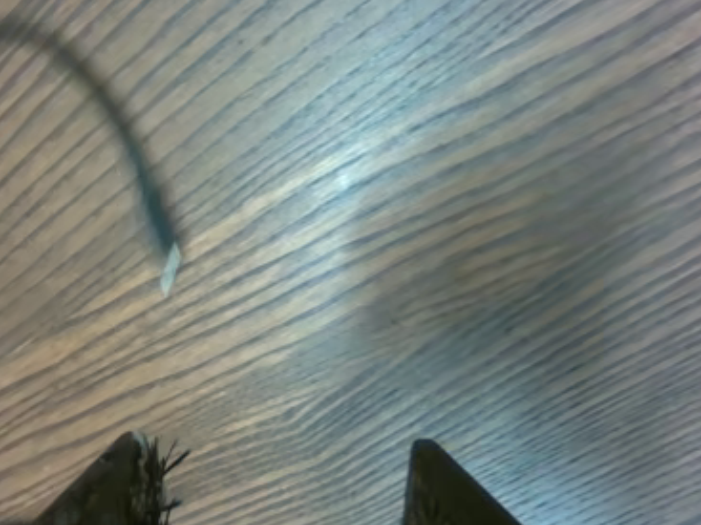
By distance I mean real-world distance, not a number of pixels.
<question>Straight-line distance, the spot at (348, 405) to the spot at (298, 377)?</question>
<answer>about 0.8 in</answer>
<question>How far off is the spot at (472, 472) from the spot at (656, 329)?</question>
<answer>about 3.0 in</answer>
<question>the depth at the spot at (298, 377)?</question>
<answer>about 9.0 in</answer>
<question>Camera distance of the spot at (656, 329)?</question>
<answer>about 8.2 in</answer>
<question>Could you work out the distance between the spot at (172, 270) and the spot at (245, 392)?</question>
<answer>about 2.1 in</answer>
